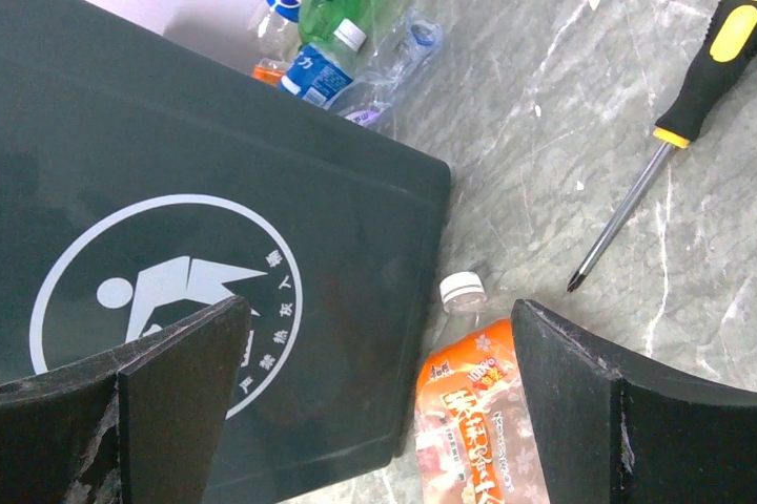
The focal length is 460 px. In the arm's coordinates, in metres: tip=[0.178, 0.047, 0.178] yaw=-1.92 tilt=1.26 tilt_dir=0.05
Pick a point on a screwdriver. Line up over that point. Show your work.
Screwdriver: at (748, 23)
Going straight down, the gripper lands at: (626, 321)
Offset right in the picture: about 0.080 m
Offset up in the picture: about 0.129 m
Picture right, in the arm's axes = (cos(yaw), sin(yaw)) = (cos(-1.92), sin(-1.92)) = (-0.342, -0.940)
Picture up, in the arm's axes = (-sin(yaw), cos(yaw)) = (0.940, -0.342)
Move = offset right * picture right + offset up * picture up = 0.080 * (-0.342, -0.940) + 0.129 * (0.940, -0.342) = (0.094, -0.119) m
Goal = tip + move = (0.178, 0.047) + (0.094, -0.119) = (0.272, -0.072) m
Distance to move = sqrt(0.094^2 + (-0.119)^2) = 0.152 m
Lined up before moving (within 0.02 m)? 0.152 >= 0.02, so no
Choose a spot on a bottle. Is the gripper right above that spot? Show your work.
Bottle: at (316, 78)
Going straight down, the gripper lands at: (626, 321)
Offset right in the picture: about -0.275 m
Offset up in the picture: about 0.263 m
Picture right, in the arm's axes = (cos(yaw), sin(yaw)) = (cos(-1.92), sin(-1.92)) = (-0.342, -0.940)
Picture up, in the arm's axes = (-sin(yaw), cos(yaw)) = (0.940, -0.342)
Move = offset right * picture right + offset up * picture up = -0.275 * (-0.342, -0.940) + 0.263 * (0.940, -0.342) = (0.341, 0.169) m
Goal = tip + move = (0.178, 0.047) + (0.341, 0.169) = (0.519, 0.216) m
Distance to move = sqrt(0.341^2 + 0.169^2) = 0.381 m
Lined up (within 0.02 m)? 0.381 >= 0.02, so no
